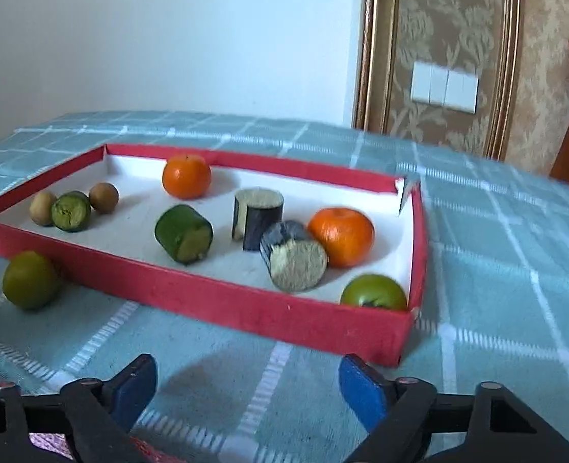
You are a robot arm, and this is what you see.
Quick one: pixel (286, 41) or pixel (205, 182), which is farther out from the camera? Reply in plain English. Answer: Comparing how far pixel (205, 182) and pixel (286, 41) are from the camera, the farther is pixel (286, 41).
Tell me how far into the scene pixel (320, 82) sits, measured from the camera. Reply in plain English. Answer: The estimated depth of pixel (320, 82) from the camera is 87.4 cm.
Work out how far pixel (559, 190) is from the camera's viewpoint. Reply in plain English. Answer: From where the picture was taken, pixel (559, 190) is about 51.4 cm away.
Quick sanity check: pixel (325, 350) more than 38 cm out from the camera? Answer: No.
i need the depth for pixel (554, 352)
Reply in plain English. Answer: As far as I can tell, pixel (554, 352) is 18.8 cm from the camera.
Q: distance between pixel (205, 182) and pixel (533, 27)? Reply in plain English. Answer: From pixel (205, 182) to pixel (533, 27) it is 99.9 cm.
Let me know the depth of pixel (533, 27). Reply in plain English. Answer: The camera is separated from pixel (533, 27) by 75.0 cm.
